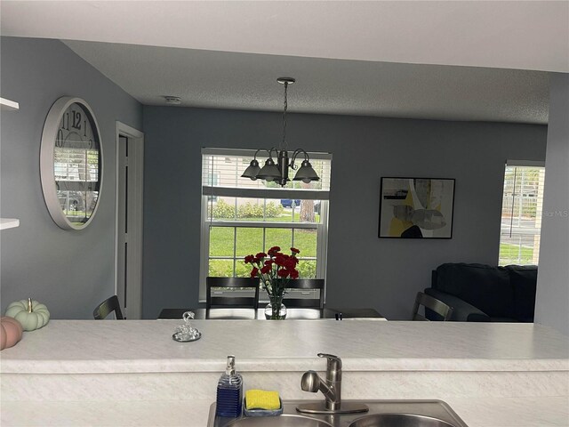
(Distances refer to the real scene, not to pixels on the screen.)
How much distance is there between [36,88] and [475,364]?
2218 millimetres

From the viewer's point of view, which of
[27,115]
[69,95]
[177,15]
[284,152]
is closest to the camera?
[177,15]

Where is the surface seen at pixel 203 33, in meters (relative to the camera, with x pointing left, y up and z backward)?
(0.25, 0.56, -1.48)

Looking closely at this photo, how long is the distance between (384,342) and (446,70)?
1.90m

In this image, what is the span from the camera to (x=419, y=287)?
5148 mm

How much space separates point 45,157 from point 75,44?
73 centimetres

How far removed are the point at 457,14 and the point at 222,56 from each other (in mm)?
1714

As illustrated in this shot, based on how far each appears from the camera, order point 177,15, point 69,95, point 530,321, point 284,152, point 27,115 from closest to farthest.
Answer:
point 177,15
point 27,115
point 69,95
point 284,152
point 530,321

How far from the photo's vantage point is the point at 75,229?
8.70ft

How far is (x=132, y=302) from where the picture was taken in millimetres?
4688

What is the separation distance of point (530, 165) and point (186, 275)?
392cm

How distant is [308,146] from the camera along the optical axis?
4.90 metres

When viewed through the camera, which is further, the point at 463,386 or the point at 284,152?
the point at 284,152

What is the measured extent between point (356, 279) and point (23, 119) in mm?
3715

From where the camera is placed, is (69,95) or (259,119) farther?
(259,119)

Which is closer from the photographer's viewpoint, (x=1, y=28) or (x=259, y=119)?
(x=1, y=28)

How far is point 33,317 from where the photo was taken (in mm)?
1725

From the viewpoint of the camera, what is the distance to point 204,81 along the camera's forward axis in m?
3.43

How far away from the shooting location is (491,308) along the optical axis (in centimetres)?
452

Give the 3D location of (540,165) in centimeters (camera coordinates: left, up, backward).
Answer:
(-283, 53, -522)

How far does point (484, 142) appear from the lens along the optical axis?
5129 millimetres

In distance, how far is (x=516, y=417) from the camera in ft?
5.12

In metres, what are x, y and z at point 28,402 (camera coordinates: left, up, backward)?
(0.83, -0.61, -1.54)
